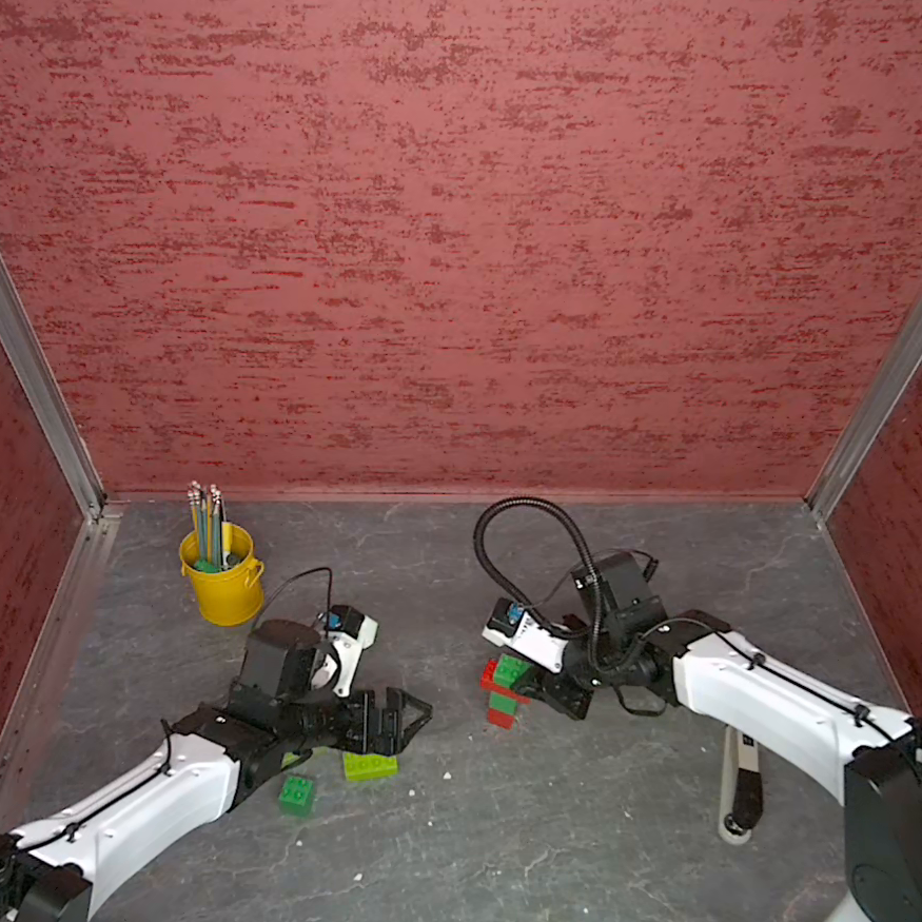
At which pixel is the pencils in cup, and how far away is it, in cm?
(209, 525), 100.8 cm
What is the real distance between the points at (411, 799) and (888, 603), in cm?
74.8
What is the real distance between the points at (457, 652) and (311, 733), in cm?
35.8
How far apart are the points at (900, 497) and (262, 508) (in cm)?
94.4
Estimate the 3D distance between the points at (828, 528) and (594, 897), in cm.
77.0
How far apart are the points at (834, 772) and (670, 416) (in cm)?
72.8
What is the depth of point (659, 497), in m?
1.271
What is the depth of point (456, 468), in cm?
121.3
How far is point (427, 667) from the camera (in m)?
1.037
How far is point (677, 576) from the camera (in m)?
1.143
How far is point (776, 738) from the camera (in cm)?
56.5
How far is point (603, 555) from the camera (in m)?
1.167
